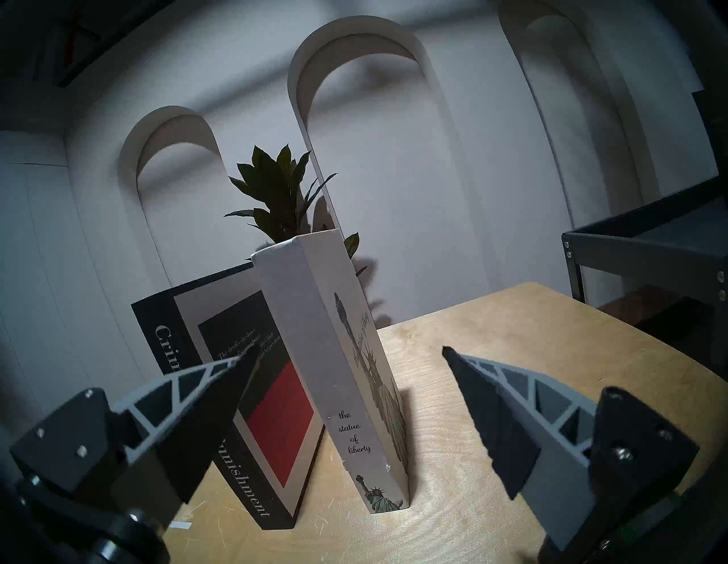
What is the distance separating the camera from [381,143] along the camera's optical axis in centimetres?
162.1

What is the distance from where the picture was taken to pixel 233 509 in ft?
0.952

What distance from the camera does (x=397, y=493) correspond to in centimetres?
23.4

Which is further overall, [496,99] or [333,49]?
[333,49]

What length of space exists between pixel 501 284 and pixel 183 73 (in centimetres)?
229.7

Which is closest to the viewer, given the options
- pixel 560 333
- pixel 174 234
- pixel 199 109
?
pixel 560 333

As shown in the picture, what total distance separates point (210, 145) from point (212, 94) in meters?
0.333

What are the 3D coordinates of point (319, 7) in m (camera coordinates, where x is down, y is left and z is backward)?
(-1.561, 0.212, -1.316)

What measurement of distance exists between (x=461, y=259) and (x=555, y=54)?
5.014 feet

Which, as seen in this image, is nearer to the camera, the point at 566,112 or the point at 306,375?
the point at 306,375

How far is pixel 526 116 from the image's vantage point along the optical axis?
135.5 cm

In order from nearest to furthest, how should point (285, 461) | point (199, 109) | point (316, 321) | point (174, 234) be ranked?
1. point (316, 321)
2. point (285, 461)
3. point (199, 109)
4. point (174, 234)

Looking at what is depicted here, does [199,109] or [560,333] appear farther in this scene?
[199,109]

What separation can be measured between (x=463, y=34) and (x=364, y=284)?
1.573 metres

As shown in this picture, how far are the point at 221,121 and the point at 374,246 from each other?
1.161 metres

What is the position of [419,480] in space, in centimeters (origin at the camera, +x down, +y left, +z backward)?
(20.9, -6.6, -26.5)

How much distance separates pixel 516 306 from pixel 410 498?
1.479 feet

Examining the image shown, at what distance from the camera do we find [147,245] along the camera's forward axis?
1753 mm

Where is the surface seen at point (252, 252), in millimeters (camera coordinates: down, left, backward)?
(-182, 673, -1769)

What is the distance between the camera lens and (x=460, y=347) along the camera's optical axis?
19.34 inches

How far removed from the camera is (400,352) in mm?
554

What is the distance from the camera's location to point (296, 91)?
159.2cm

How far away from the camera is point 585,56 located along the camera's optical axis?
1.385 metres
